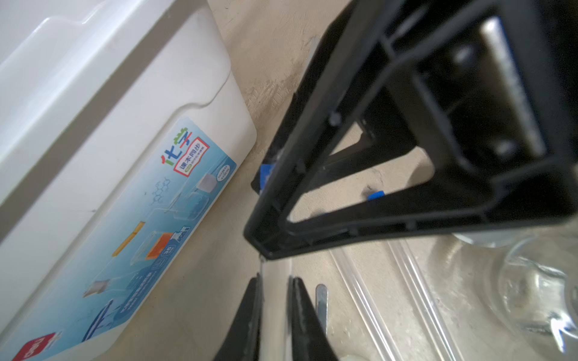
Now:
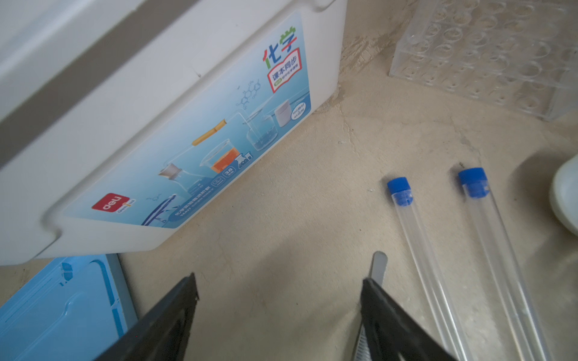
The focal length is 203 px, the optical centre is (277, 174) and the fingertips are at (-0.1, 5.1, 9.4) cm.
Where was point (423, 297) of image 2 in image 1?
[359, 316]
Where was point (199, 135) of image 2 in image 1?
[117, 246]
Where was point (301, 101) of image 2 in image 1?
[222, 165]
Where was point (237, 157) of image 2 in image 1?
[172, 236]
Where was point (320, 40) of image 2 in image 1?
[219, 120]
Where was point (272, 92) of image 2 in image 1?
[186, 177]
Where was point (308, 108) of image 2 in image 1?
[233, 165]
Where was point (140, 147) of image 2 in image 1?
[48, 291]
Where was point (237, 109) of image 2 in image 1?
[153, 207]
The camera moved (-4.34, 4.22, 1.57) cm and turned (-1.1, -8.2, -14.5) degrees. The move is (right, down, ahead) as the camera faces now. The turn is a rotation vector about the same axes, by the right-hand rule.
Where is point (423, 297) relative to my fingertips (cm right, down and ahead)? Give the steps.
In image 1: (359, 316)
Lens distortion: small
With the camera's turn undone = (359, 316) rotated by (1.1, 8.2, 14.5) degrees = (353, 339)
Disparity in x = 353 - 423 = -70 px
Pixels from centre = 353 - 277 = 76 px
Depth = (focal length * move right - pixels from centre * move ahead) / disparity = (203 * (-4.34) - 76 * 1.57) / (-70) = (-881.02 - 119.32) / (-70) = -1000.34 / (-70) = 14.3 cm
Right of the camera: about 10.3 cm
Down from the camera: about 8.2 cm
From the fingertips = (right, down, depth) - fingertips = (10.3, 8.2, 14.3) - (-0.1, 5.1, 9.4) = (10.4, 3.1, 4.9) cm
Between the fingers? no
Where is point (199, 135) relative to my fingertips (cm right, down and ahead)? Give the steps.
In image 1: (117, 246)
Lens distortion: small, but non-square pixels can throw off triangulation
Estimated depth: about 13.9 cm
Right of the camera: about -5.4 cm
Down from the camera: about -2.5 cm
From the fingertips = (right, down, depth) - fingertips = (-5.4, -2.5, 13.9) - (-0.1, 5.1, 9.4) = (-5.3, -7.6, 4.5) cm
Between the fingers? no
